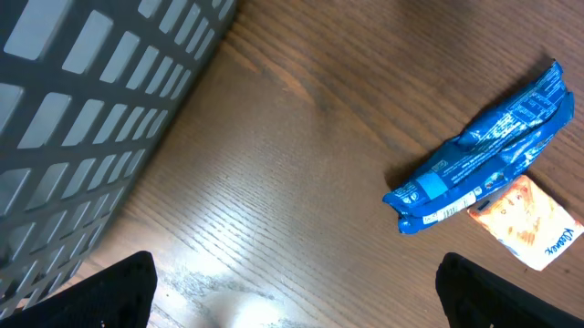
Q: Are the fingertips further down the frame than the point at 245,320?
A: no
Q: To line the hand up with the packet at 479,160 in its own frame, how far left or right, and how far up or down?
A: right 0.160 m, then down 0.036 m
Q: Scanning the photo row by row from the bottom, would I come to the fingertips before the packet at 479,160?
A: yes
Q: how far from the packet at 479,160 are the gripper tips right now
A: 0.228 m
